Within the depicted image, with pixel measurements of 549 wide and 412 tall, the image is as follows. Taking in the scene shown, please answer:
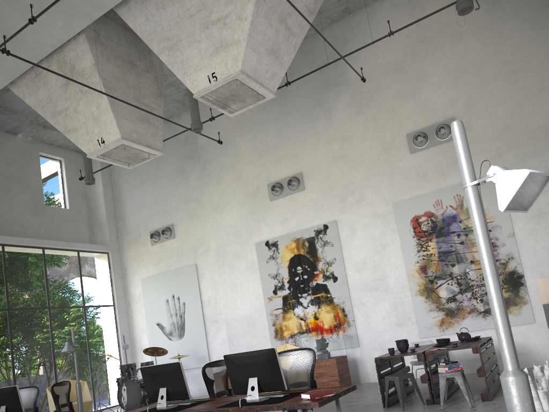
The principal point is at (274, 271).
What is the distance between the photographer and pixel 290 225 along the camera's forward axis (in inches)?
468

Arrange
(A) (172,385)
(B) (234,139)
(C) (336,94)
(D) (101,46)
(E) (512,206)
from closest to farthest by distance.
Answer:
(A) (172,385), (D) (101,46), (C) (336,94), (B) (234,139), (E) (512,206)

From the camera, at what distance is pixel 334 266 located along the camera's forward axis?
11.2 metres

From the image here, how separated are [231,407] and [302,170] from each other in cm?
790

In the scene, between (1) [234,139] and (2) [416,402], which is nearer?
(2) [416,402]

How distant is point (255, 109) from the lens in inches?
494

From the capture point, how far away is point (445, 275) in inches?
389

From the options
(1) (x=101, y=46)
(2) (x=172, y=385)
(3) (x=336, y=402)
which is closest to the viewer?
(3) (x=336, y=402)

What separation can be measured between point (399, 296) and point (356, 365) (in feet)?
6.20

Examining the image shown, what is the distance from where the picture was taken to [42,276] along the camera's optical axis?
3223 centimetres

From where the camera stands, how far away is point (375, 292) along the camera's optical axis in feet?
35.0

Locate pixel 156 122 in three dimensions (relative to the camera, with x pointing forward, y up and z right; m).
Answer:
(10.62, 3.36, -2.65)

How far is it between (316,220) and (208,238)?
376 cm

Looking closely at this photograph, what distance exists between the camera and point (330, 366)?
9.86 metres

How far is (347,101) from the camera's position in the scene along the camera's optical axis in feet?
36.7

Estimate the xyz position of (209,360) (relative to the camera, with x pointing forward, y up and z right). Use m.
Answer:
(13.64, -2.58, -1.89)

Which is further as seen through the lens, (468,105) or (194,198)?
(194,198)

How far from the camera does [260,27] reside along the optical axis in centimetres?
806

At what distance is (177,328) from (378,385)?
6.77 metres

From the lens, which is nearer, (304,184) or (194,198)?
(304,184)

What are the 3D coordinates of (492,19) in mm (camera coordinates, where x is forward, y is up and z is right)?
(9577, 5121, 4443)

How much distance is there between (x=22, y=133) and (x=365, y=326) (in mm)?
11611

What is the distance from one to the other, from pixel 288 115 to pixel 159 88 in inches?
127
